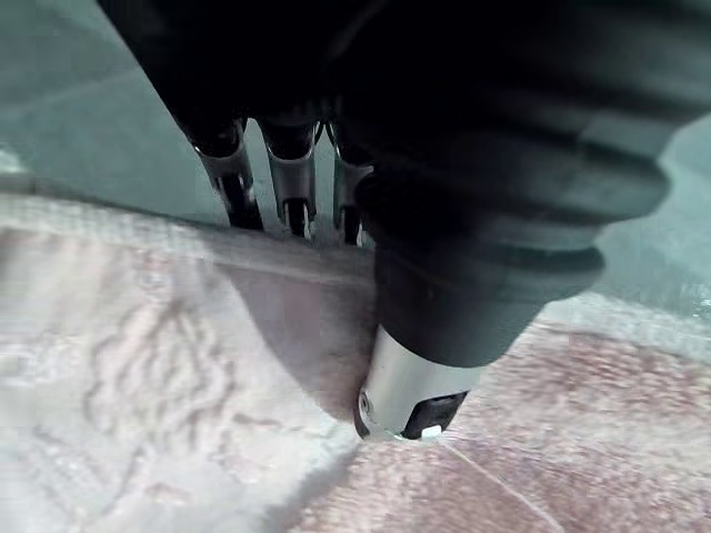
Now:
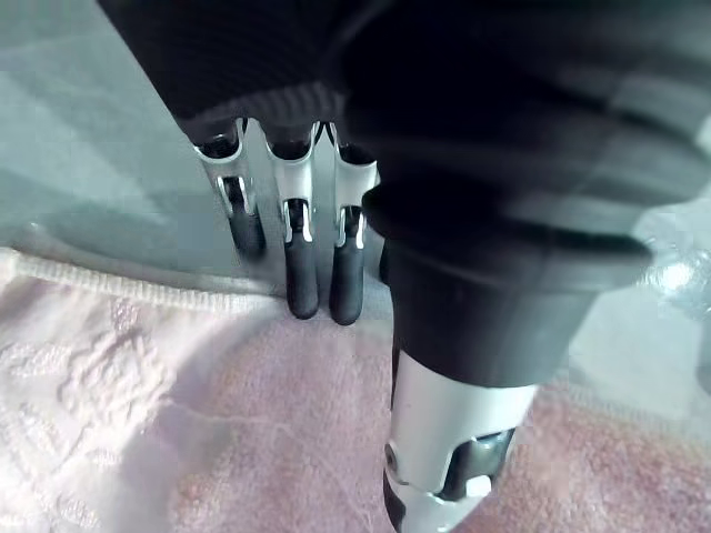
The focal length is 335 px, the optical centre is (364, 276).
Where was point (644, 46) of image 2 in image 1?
on the gripper
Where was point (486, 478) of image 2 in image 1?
on the gripper
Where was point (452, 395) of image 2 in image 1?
on the gripper
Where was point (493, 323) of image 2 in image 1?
on the gripper
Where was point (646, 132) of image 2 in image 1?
on the gripper
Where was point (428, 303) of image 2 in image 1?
on the gripper
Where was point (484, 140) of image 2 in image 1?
on the gripper
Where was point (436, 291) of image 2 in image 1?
on the gripper
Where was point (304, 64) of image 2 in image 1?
on the gripper
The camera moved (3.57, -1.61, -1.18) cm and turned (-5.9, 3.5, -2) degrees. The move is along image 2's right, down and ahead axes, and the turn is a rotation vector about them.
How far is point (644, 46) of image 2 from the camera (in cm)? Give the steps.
Match in image 1: it moves with the camera, so can't triangulate
Estimated depth ≈ 3.8 cm
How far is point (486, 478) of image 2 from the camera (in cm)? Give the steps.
Match in image 1: it moves with the camera, so can't triangulate
Estimated depth ≈ 6.8 cm
